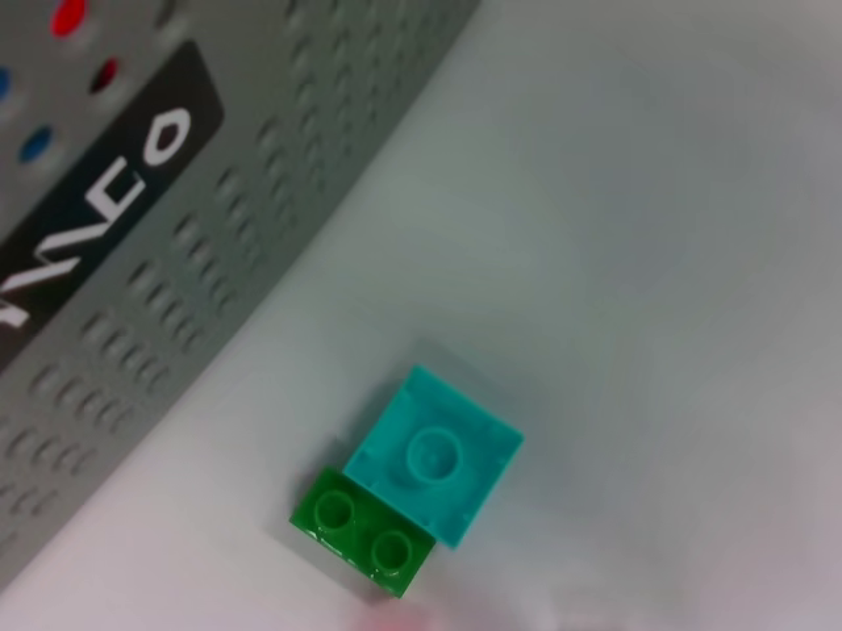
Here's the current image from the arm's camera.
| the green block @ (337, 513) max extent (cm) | 3 |
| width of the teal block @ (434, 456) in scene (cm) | 3 |
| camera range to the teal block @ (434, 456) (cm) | 19 |
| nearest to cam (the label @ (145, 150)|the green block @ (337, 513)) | label |
